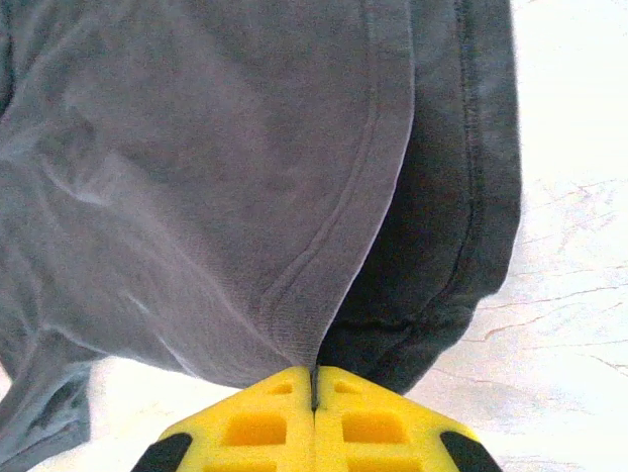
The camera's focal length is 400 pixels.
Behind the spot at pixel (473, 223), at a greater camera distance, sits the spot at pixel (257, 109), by 0.041 metres.
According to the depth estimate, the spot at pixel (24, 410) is 0.379 metres from the camera.
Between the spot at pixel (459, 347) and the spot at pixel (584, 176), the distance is 0.097 metres.
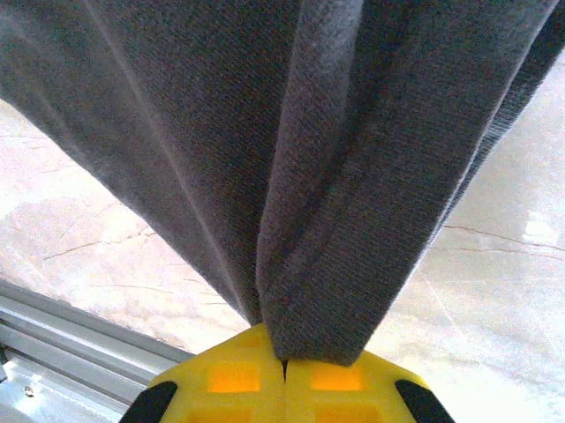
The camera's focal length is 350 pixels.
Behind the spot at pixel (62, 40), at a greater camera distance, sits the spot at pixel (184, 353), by 0.056 metres.
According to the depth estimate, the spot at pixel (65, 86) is 0.124 metres from the camera.
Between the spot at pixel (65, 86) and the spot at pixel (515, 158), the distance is 0.144 metres.
